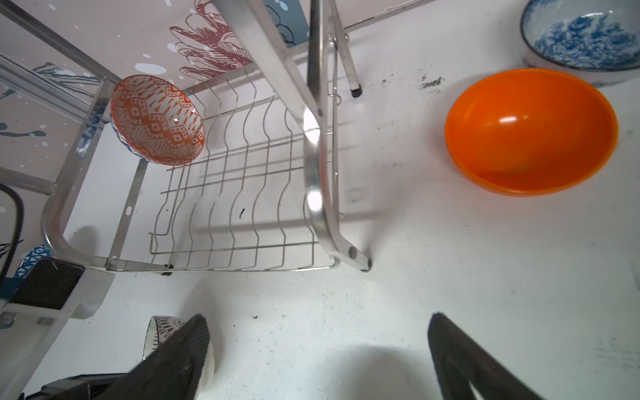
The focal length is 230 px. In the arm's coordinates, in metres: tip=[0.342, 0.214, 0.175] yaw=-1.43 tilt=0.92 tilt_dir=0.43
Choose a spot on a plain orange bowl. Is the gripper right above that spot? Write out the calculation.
Plain orange bowl: at (530, 131)
Going straight down, the gripper lands at: (372, 308)
Gap right in the image ≈ 0.167 m
Gap up in the image ≈ 0.145 m
Image right, in the arm's axes = (cos(yaw), sin(yaw)) = (cos(-1.43), sin(-1.43)) = (0.140, -0.990)
Image up, in the arm's axes = (-sin(yaw), cos(yaw)) = (0.990, 0.140)
Move = gap right × image right + gap up × image up = 0.167 × (0.140, -0.990) + 0.145 × (0.990, 0.140) = (0.167, -0.145) m
Target = tip + move = (0.342, 0.214) + (0.167, -0.145) = (0.509, 0.069) m
Length of the move = √(0.167² + (-0.145)²) = 0.221 m
Lined up (within 0.02 m)? 0.221 ≥ 0.02, so no
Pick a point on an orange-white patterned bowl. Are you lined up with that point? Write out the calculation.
Orange-white patterned bowl: at (157, 119)
Going straight down, the gripper lands at: (372, 308)
Gap right in the image ≈ -0.285 m
Gap up in the image ≈ 0.246 m
Image right, in the arm's axes = (cos(yaw), sin(yaw)) = (cos(-1.43), sin(-1.43)) = (0.140, -0.990)
Image up, in the arm's axes = (-sin(yaw), cos(yaw)) = (0.990, 0.140)
Move = gap right × image right + gap up × image up = -0.285 × (0.140, -0.990) + 0.246 × (0.990, 0.140) = (0.204, 0.317) m
Target = tip + move = (0.342, 0.214) + (0.204, 0.317) = (0.546, 0.531) m
Length of the move = √(0.204² + 0.317²) = 0.377 m
Lined up (within 0.02 m)? 0.377 ≥ 0.02, so no
